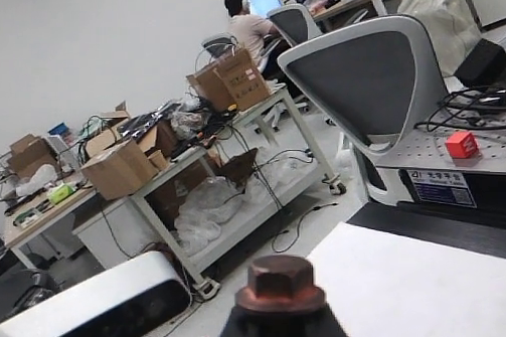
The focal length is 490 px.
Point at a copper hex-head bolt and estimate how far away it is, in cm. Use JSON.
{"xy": [280, 286], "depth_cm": 10.5}
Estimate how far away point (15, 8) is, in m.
3.697
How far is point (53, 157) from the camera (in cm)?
393.8
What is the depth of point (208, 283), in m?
2.629
